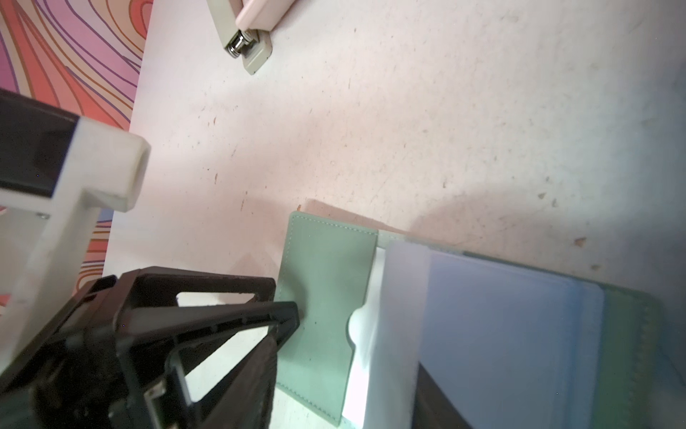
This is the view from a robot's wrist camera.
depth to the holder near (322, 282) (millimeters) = 143
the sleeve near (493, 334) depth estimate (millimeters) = 98
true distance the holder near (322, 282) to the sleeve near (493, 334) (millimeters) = 85
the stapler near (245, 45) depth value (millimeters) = 208
